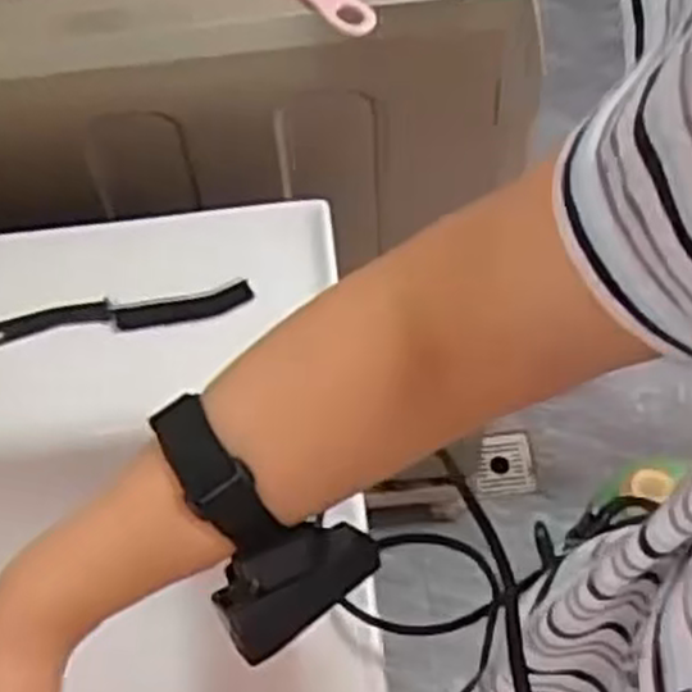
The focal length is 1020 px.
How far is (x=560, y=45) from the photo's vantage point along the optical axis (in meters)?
1.77

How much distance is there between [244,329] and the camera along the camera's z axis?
0.74 metres

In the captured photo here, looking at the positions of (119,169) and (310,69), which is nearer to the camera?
(310,69)

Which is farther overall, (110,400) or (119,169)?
(119,169)

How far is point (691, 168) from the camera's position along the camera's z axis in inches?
10.41

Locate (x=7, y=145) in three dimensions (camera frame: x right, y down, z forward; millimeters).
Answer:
(-271, -161, 803)

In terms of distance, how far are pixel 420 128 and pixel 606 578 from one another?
22.01 inches

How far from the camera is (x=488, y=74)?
2.522 ft

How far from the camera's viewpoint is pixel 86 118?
782mm

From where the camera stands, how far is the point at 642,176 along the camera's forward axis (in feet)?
0.91

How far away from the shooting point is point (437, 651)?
1530 mm

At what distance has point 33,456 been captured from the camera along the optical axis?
72.0 centimetres

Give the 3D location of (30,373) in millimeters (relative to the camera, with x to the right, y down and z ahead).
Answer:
(-228, 20, 723)

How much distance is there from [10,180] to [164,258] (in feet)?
0.60

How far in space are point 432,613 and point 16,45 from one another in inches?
42.16

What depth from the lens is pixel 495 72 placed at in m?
0.77

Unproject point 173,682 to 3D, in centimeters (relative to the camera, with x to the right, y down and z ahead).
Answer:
(-12.4, 24.1, 72.4)

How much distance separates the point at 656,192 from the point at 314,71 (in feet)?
1.68

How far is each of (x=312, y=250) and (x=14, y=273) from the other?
225 millimetres

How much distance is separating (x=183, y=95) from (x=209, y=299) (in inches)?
6.25
